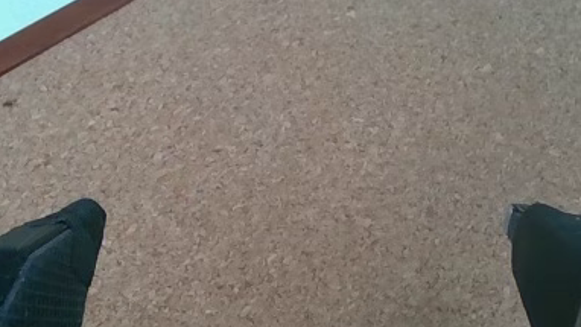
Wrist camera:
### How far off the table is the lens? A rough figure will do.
0.16 m.

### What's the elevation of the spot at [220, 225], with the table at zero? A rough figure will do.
0.00 m.

